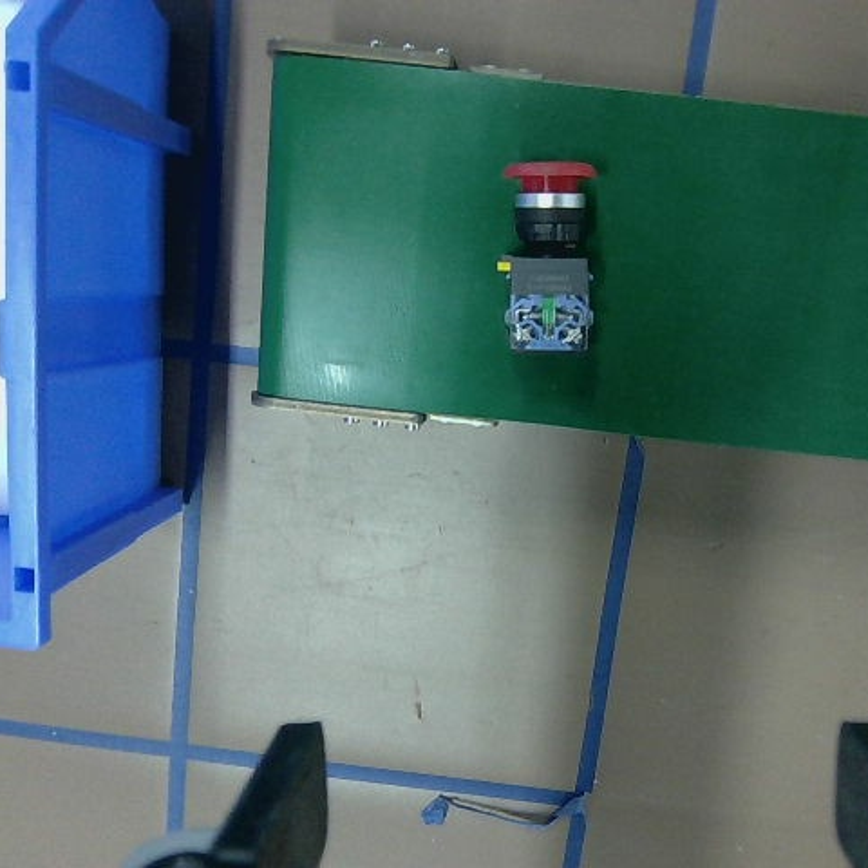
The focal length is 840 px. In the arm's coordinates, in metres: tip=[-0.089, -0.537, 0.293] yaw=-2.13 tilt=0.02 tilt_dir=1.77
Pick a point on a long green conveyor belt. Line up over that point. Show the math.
Long green conveyor belt: pixel (830, 284)
Where the gripper would land: (557, 473)
Offset right in the image ~ 0.122 m
Offset up in the image ~ 0.095 m
Image right, in the arm's axes = (cos(yaw), sin(yaw)) = (cos(-2.13), sin(-2.13)) = (-0.531, -0.848)
Image up, in the arm's axes = (-sin(yaw), cos(yaw)) = (0.848, -0.531)
Move = offset right * image right + offset up * image up = 0.122 * (-0.531, -0.848) + 0.095 * (0.848, -0.531) = (0.016, -0.154) m
Target = tip + move = (-0.089, -0.537) + (0.016, -0.154) = (-0.073, -0.691) m
Length of the move = sqrt(0.016**2 + (-0.154)**2) = 0.155 m
Lined up to begin with (within 0.02 m)? 0.155 >= 0.02, so no
